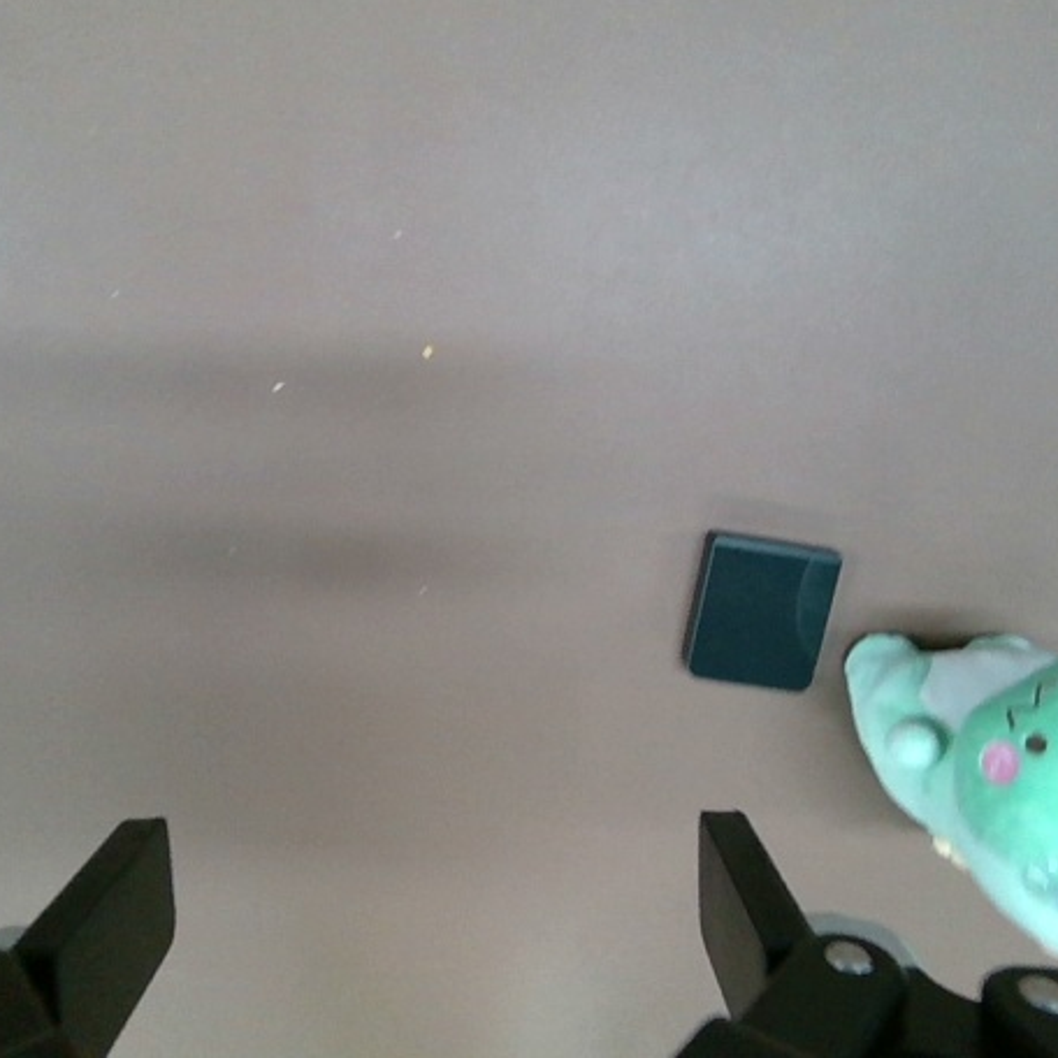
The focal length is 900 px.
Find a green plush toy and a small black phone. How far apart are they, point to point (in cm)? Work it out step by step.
Green plush toy: pixel (1056, 792), depth ≈ 34.7 cm
Small black phone: pixel (762, 611), depth ≈ 49.5 cm
Gap in the image plane ≈ 8.9 cm
Depth gap = 49.5 - 34.7 = 14.8 cm
Distance = √(gap in the image plane² + depth gap²) = √(8.9² + 14.8²) = 17.3 cm
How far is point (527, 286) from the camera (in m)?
0.46
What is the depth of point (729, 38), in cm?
43.2
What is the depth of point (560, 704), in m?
0.52
